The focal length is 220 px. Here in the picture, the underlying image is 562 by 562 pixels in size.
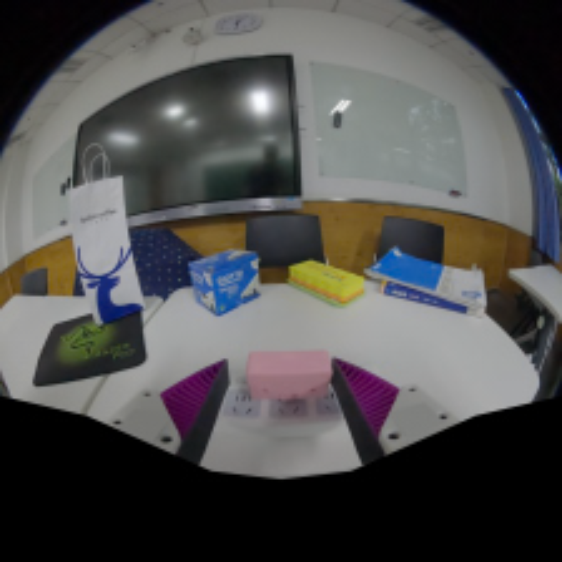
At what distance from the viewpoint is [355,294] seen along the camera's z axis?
41.2 centimetres

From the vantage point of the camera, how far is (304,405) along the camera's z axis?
0.585 ft

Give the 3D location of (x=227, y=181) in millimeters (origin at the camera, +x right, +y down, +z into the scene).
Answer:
(-327, -592, 1202)

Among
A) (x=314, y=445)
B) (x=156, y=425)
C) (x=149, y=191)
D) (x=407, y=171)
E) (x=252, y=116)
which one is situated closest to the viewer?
(x=156, y=425)

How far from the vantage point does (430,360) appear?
244 mm

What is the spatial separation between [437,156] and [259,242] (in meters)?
1.617

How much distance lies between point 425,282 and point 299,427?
0.425 m

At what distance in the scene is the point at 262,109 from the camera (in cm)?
101.7

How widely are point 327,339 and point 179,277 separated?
0.917 meters

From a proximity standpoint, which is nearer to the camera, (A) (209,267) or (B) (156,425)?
(B) (156,425)

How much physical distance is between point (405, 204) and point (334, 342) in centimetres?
152.3

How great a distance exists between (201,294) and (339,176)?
1.286 metres

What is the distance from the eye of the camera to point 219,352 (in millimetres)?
296

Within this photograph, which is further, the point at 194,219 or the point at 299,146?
the point at 194,219

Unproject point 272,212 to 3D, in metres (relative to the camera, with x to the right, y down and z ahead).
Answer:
(-0.059, -0.443, 1.381)

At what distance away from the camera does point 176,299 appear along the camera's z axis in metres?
0.455

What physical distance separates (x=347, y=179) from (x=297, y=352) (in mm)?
1445

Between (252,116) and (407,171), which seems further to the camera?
(407,171)

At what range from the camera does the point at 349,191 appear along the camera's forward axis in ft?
4.493

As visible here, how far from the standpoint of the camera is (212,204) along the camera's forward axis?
1.237 m

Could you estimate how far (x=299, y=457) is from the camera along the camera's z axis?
149 millimetres

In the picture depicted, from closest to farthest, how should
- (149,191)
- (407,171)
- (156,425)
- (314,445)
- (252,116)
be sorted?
(156,425)
(314,445)
(252,116)
(149,191)
(407,171)

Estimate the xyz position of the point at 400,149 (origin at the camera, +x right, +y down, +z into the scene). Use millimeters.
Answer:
(872, -961, 1216)
